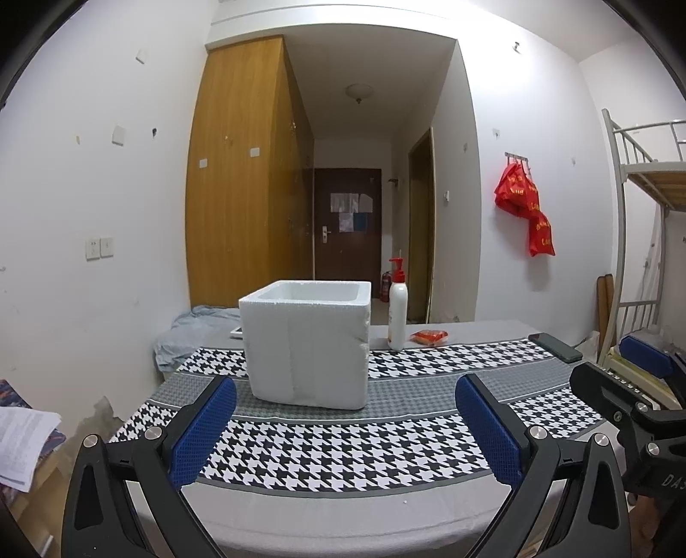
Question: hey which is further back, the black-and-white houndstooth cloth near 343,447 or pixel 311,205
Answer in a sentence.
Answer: Looking at the black-and-white houndstooth cloth near 343,447 and pixel 311,205, the one further back is pixel 311,205.

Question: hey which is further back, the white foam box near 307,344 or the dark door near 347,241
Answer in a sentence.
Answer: Looking at the white foam box near 307,344 and the dark door near 347,241, the one further back is the dark door.

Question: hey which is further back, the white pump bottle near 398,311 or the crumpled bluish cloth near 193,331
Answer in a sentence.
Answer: Looking at the white pump bottle near 398,311 and the crumpled bluish cloth near 193,331, the one further back is the crumpled bluish cloth.

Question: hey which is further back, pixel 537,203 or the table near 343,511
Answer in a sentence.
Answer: Looking at pixel 537,203 and the table near 343,511, the one further back is pixel 537,203.

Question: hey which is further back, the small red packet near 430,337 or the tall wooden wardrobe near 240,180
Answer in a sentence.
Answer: Looking at the small red packet near 430,337 and the tall wooden wardrobe near 240,180, the one further back is the tall wooden wardrobe.

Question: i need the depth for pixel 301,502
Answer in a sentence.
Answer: The estimated depth of pixel 301,502 from the camera is 205mm.

